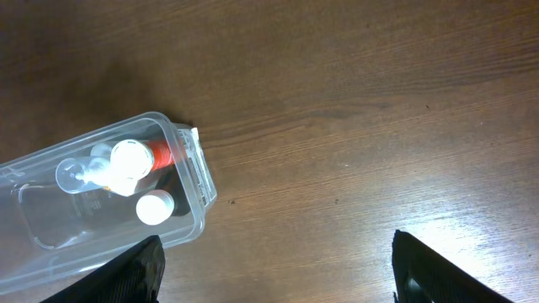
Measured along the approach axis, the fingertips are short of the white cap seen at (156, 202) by 0.137 meters.
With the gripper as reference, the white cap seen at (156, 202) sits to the left.
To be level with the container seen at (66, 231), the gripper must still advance 0.235 meters.
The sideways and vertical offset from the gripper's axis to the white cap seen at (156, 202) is 0.103 meters left and 0.077 meters down.
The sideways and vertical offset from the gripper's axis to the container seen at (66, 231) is 0.294 meters left and 0.199 meters down.
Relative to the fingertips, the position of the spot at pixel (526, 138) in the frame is higher.
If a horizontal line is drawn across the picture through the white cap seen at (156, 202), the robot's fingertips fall below it.
